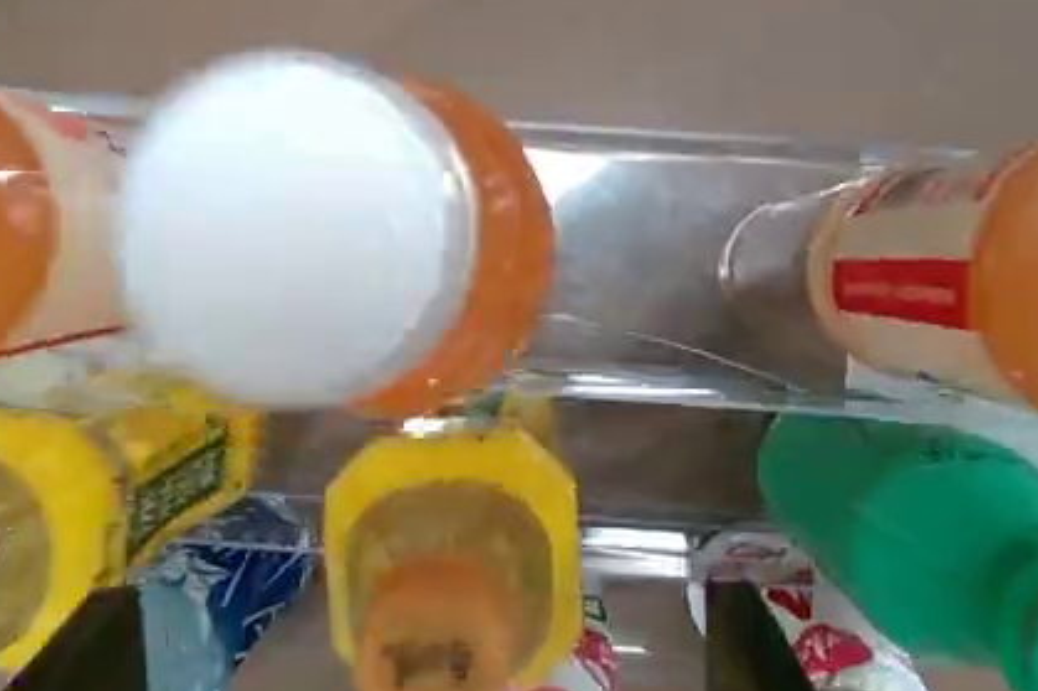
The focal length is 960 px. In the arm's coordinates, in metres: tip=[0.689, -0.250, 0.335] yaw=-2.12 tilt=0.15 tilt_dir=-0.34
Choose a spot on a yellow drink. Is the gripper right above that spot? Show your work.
Yellow drink: at (442, 583)
Where the gripper would land: (450, 530)
Error right in the image ≈ 0.000 m
Error up in the image ≈ -0.005 m
Image right, in the arm's axes = (cos(yaw), sin(yaw)) = (cos(-2.12), sin(-2.12)) = (-0.522, -0.853)
Image up, in the arm's axes = (-sin(yaw), cos(yaw)) = (0.853, -0.522)
Move = error right × image right + error up × image up = 0.000 × (-0.522, -0.853) + (-0.005) × (0.853, -0.522) = (-0.004, 0.003) m
Target = tip + move = (0.689, -0.250) + (-0.004, 0.003) = (0.685, -0.247) m
Distance to move = √((-0.004)² + 0.003²) = 0.005 m
Lined up (within 0.02 m)? 0.005 < 0.02, so yes
